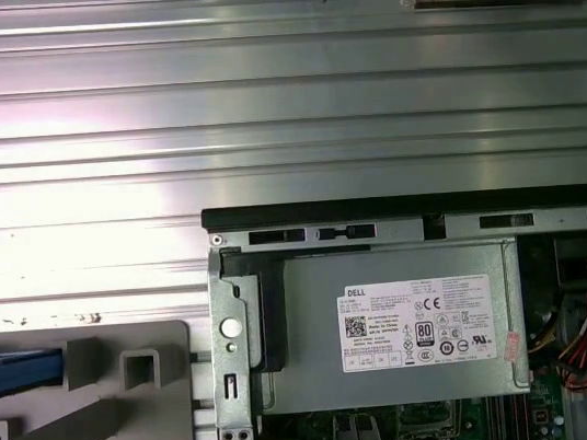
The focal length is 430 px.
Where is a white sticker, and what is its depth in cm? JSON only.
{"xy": [424, 322], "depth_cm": 21.5}
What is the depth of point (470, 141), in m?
0.385
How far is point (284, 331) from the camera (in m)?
0.211
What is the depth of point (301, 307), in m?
0.214
